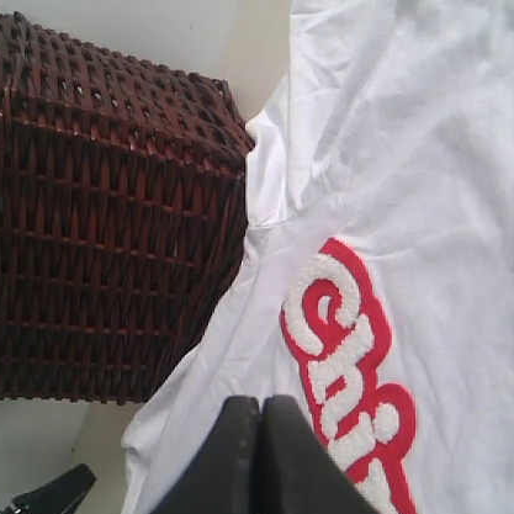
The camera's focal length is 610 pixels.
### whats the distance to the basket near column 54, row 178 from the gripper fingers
Roughly 35.6 cm.

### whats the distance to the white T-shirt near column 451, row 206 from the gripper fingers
Roughly 20.8 cm.

